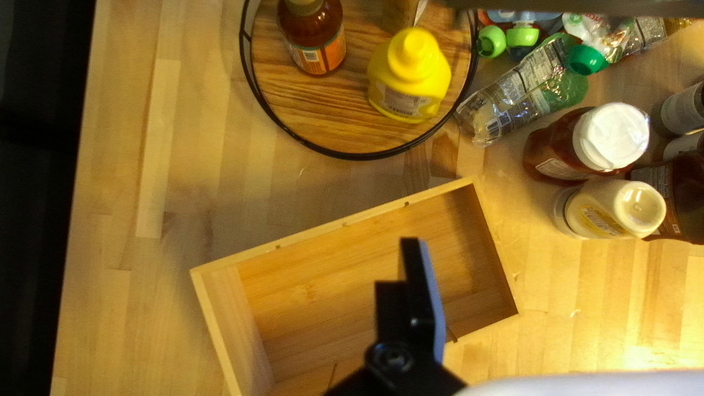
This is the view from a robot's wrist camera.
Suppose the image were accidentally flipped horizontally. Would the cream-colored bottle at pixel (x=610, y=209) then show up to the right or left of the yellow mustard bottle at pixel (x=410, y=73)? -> Left
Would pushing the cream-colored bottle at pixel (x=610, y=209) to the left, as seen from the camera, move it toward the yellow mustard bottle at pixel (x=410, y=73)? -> Yes
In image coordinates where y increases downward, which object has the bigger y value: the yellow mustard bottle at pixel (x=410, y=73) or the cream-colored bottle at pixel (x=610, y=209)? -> The cream-colored bottle
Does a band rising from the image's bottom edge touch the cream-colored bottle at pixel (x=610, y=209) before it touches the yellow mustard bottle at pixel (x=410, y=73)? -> Yes
